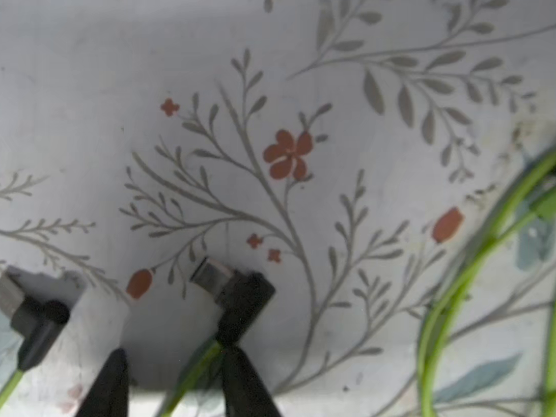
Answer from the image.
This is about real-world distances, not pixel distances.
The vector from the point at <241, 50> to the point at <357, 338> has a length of 81 millimetres.
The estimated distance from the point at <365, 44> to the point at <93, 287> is 91 millimetres.
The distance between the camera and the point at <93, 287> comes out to 84 millimetres.
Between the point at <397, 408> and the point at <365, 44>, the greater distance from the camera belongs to the point at <397, 408>.
